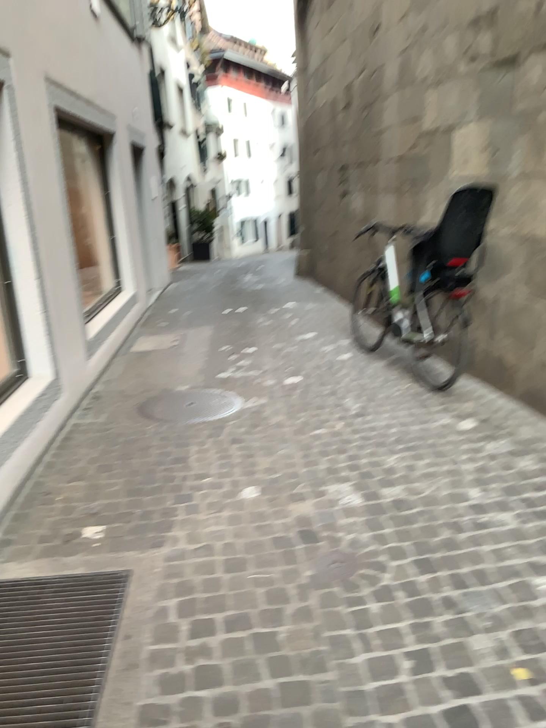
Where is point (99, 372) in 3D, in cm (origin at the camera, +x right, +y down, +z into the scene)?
(-138, 8, 477)

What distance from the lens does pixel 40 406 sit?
11.5 feet

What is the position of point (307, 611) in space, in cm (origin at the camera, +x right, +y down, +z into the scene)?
(12, 88, 213)

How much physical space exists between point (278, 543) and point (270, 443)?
1.00 m

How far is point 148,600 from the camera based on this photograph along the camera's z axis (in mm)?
2250

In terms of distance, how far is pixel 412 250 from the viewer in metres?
4.07

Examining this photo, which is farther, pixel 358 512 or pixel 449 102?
pixel 449 102

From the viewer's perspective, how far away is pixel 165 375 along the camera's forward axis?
4.82 metres

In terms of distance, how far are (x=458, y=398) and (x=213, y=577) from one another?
7.08 feet

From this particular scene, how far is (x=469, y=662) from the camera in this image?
1.85m

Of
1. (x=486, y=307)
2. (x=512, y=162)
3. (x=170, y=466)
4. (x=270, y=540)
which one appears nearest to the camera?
(x=270, y=540)

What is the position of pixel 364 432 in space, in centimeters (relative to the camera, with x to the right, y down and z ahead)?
(52, 41, 354)

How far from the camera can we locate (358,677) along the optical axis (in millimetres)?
1840

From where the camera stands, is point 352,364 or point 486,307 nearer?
point 486,307

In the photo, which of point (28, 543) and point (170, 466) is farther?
point (170, 466)

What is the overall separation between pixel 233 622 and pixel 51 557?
91 cm

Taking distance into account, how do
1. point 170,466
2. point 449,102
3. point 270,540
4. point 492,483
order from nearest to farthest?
point 270,540, point 492,483, point 170,466, point 449,102

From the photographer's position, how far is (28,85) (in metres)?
3.61

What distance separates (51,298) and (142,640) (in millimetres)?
2419

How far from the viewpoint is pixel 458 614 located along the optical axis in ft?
6.72

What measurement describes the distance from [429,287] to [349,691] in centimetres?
280

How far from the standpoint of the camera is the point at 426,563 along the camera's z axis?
91.6 inches

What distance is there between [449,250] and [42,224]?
2528 mm
